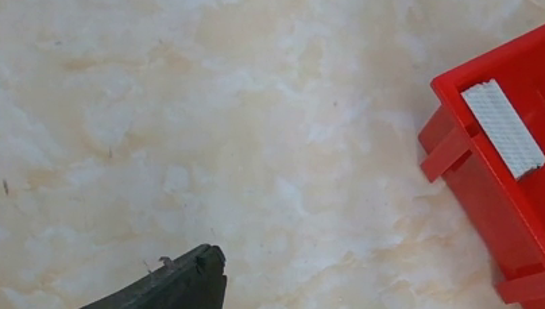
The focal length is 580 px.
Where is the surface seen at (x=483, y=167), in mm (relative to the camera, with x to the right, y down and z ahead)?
(111, 7, 293)

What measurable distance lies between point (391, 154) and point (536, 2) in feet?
0.566

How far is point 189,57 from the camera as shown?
0.385m

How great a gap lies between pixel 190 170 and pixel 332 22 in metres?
0.138

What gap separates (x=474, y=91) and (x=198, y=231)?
175 millimetres

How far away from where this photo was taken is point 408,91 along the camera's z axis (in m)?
0.384

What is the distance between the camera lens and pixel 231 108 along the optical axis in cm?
37.5

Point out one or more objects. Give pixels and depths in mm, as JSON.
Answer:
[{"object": "bin", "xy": [513, 227], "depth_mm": 297}]

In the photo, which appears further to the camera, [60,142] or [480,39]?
[480,39]

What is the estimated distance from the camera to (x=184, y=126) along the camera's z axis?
1.215ft

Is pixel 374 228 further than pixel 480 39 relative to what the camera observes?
No

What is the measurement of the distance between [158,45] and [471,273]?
242 mm

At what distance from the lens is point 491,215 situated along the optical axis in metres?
0.320

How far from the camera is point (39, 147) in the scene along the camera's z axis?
14.26 inches

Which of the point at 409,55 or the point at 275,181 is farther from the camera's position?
the point at 409,55

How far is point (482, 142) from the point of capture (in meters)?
0.289

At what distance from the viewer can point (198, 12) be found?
39.6 centimetres

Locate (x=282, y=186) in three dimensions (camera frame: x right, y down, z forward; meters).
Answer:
(0.007, 0.020, 0.360)
